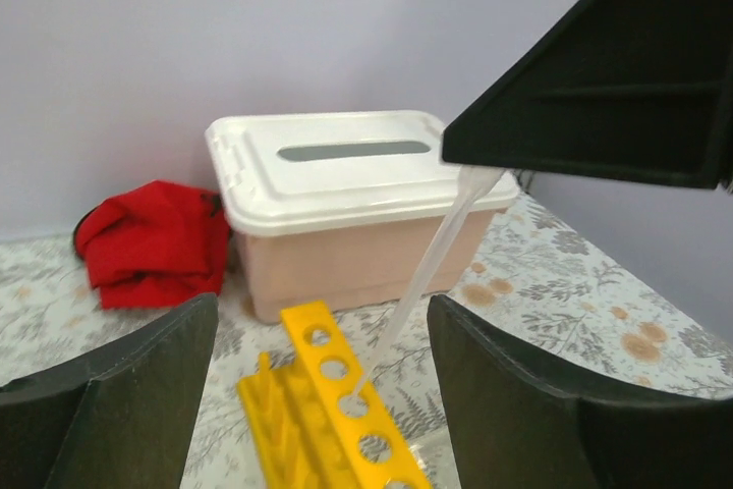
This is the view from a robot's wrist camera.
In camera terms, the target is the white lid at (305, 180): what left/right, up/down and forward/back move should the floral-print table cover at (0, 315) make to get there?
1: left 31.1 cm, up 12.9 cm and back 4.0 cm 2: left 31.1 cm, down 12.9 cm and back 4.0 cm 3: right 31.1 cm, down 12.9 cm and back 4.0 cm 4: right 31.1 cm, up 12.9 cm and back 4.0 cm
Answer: 4: right 31.1 cm, up 12.9 cm and back 4.0 cm
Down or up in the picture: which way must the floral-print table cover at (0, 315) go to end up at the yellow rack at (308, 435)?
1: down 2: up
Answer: 1: down
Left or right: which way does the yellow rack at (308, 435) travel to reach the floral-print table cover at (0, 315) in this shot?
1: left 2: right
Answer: 1: left
